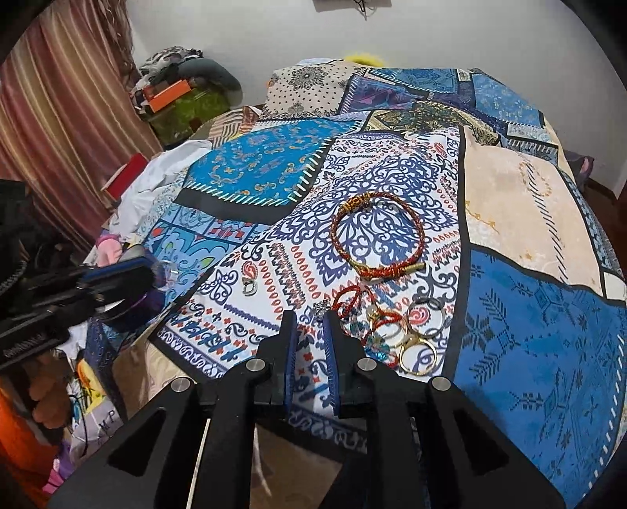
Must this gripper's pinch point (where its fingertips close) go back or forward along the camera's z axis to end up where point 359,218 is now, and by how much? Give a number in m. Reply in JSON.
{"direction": "forward", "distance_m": 0.028}

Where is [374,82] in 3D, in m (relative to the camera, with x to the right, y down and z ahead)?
(0.177, -0.454, 0.482)

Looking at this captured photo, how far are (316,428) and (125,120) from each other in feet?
6.637

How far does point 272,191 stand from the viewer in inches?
10.87

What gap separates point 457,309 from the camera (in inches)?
4.32

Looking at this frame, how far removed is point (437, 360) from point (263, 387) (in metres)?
0.082

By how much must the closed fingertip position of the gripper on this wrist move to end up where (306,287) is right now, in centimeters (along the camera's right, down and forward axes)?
(0.0, -2.0, 1.6)

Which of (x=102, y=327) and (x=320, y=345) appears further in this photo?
(x=102, y=327)

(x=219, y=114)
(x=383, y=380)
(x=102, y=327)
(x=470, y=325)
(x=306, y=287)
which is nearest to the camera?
(x=383, y=380)

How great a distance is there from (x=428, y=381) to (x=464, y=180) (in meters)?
0.182

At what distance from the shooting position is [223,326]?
0.139 m

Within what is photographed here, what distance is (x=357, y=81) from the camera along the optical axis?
0.484m

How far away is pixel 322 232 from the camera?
0.160 meters

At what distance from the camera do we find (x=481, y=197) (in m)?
0.164

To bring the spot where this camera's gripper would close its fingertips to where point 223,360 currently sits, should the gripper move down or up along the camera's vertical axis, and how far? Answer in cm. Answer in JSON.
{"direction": "down", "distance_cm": 1.9}

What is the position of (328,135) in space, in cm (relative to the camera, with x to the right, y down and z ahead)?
(3.5, -18.6, 33.0)

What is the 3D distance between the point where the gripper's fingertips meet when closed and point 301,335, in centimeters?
0.7

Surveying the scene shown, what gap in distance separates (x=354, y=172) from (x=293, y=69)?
536mm

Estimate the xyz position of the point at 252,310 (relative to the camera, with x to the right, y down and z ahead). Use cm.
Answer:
(-3.3, 3.2, 14.4)

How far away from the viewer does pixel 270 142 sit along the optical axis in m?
0.334

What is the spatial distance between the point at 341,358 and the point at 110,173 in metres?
1.949

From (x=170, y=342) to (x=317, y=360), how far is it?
95mm

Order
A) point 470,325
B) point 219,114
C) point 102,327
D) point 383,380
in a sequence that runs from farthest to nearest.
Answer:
1. point 219,114
2. point 102,327
3. point 470,325
4. point 383,380

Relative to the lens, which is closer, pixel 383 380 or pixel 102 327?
pixel 383 380

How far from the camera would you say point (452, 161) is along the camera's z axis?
182 millimetres

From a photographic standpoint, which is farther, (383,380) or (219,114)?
(219,114)

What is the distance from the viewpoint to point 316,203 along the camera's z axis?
0.177 m
